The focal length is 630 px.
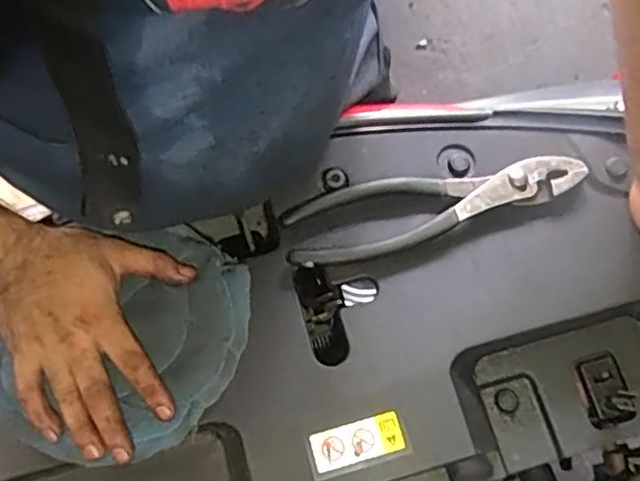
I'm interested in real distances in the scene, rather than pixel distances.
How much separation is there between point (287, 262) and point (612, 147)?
291 mm

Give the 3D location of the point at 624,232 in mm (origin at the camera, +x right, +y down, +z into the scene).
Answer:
(251, -7, 517)

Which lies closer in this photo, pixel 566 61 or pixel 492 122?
pixel 492 122

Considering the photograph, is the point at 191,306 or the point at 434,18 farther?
the point at 434,18

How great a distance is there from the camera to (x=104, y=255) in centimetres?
45.9

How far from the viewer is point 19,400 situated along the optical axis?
1.472ft

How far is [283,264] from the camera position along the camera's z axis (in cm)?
49.2

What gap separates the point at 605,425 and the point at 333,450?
0.217m

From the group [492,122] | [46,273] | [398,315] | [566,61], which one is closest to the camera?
[46,273]

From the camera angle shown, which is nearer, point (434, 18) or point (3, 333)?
point (3, 333)

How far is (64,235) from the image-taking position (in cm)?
45.6

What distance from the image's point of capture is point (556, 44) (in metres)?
1.669

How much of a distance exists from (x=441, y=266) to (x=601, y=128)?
188 mm

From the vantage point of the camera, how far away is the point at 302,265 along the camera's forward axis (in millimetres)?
488

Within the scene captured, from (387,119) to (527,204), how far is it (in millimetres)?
142

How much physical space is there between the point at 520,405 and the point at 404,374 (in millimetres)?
107

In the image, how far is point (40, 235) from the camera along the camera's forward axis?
1.481ft

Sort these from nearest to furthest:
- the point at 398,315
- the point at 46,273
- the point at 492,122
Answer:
the point at 46,273
the point at 398,315
the point at 492,122

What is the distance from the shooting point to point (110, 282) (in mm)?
454

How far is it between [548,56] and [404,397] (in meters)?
1.444

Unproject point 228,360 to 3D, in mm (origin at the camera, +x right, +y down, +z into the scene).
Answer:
(-66, 87, 456)

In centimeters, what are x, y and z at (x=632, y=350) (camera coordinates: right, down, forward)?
(25.5, 9.0, 51.3)

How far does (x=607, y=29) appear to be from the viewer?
5.409 feet
